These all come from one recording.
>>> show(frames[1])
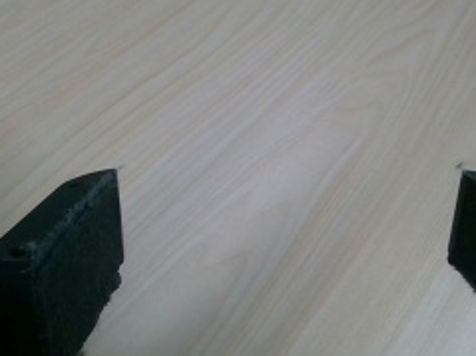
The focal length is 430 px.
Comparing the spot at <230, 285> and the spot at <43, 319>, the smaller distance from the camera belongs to the spot at <43, 319>.
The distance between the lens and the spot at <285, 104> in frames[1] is 29.3 cm.
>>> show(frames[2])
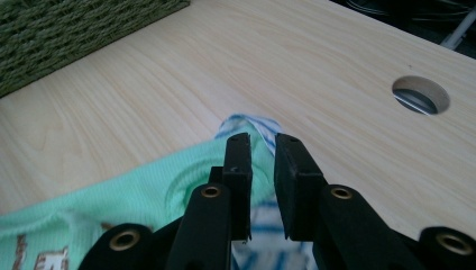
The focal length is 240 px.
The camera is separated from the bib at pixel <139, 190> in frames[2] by 18.1 cm.
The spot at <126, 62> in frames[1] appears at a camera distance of 31.0 cm.
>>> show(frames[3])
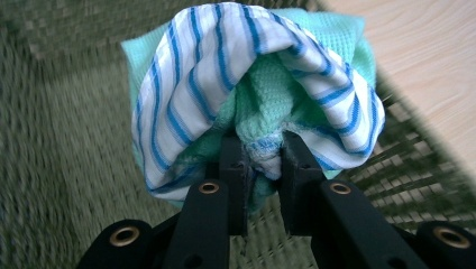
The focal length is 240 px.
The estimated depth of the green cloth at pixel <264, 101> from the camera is 9.2 cm.
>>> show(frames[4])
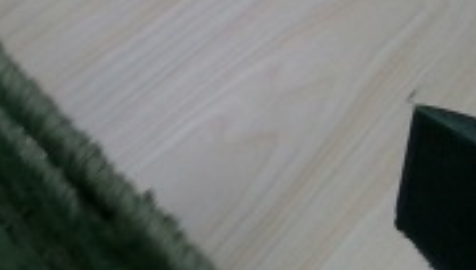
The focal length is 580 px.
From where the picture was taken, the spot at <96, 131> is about 24.2 cm away.
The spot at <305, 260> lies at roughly 23.3 cm from the camera.
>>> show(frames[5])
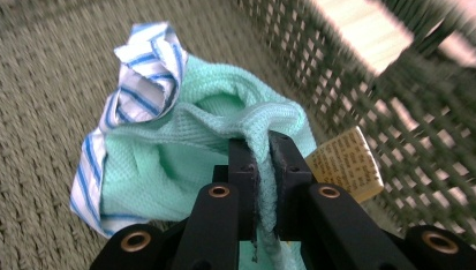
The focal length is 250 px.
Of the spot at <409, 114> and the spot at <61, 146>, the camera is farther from the spot at <61, 146>.
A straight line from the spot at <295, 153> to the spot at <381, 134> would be 8.0 cm long.
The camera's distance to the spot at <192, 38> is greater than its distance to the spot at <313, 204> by 14.8 cm.
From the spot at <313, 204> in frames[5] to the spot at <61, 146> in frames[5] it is 18.3 cm.
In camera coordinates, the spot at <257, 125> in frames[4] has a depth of 25.7 cm.
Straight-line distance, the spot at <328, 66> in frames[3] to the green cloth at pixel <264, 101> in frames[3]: 2.6 cm.
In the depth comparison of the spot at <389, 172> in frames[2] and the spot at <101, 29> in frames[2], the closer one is the spot at <389, 172> in frames[2].
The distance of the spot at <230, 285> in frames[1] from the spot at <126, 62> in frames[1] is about 17.8 cm.
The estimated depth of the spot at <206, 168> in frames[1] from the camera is 26.7 cm.
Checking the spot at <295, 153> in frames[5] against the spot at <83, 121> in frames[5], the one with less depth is the spot at <295, 153> in frames[5].
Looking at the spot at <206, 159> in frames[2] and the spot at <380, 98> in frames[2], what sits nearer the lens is the spot at <206, 159> in frames[2].
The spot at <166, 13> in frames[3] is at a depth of 29.7 cm.
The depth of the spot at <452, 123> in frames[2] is 20.9 cm.
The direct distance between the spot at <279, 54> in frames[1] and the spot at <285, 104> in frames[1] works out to 4.8 cm.
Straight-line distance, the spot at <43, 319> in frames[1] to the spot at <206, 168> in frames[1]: 20.2 cm.
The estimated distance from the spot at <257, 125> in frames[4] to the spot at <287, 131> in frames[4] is 1.3 cm.
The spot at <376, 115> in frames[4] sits 27.0 cm from the camera.
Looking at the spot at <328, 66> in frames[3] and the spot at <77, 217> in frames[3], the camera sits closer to the spot at <328, 66> in frames[3].
